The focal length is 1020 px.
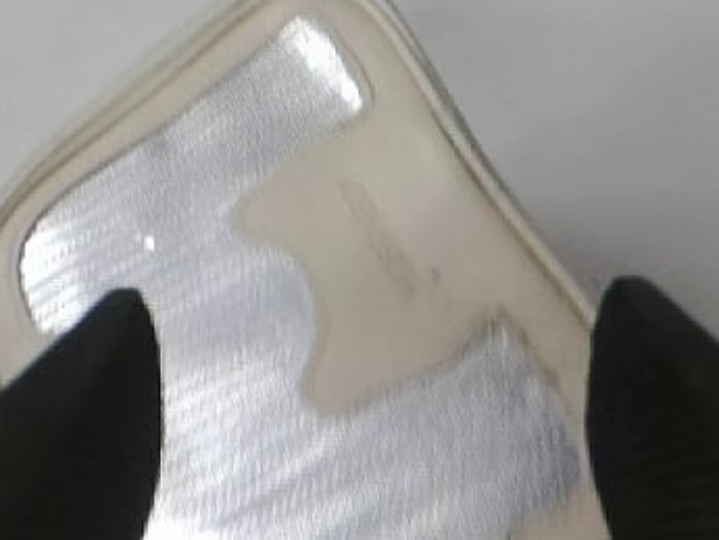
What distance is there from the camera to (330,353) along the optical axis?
0.258 metres

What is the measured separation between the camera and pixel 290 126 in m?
0.282

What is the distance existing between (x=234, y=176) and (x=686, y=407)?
20.8cm

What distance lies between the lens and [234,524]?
258 mm

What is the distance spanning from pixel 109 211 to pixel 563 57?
19.5cm

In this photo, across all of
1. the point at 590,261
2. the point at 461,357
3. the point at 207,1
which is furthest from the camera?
the point at 207,1

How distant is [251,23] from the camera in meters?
0.295

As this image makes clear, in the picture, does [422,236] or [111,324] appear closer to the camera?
[111,324]

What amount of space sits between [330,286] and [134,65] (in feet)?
0.818

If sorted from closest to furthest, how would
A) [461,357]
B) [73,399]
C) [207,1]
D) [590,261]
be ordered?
1. [73,399]
2. [461,357]
3. [590,261]
4. [207,1]

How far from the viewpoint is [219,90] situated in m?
0.294

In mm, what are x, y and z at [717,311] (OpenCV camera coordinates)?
(115, 13, 331)

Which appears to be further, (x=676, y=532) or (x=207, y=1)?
(x=207, y=1)

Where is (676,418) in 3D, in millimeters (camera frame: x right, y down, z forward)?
(28, 13, 93)

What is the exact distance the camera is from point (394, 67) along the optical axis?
0.895ft

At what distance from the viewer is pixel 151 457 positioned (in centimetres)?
12.0

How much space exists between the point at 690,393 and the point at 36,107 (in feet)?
1.423

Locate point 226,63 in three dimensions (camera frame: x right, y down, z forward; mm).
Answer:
(-39, -60, 295)

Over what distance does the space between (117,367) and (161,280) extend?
182 mm

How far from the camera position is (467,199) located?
25.2cm

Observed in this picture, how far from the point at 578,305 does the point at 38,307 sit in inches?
5.93

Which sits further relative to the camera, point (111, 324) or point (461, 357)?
point (461, 357)

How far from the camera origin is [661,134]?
36.8 centimetres
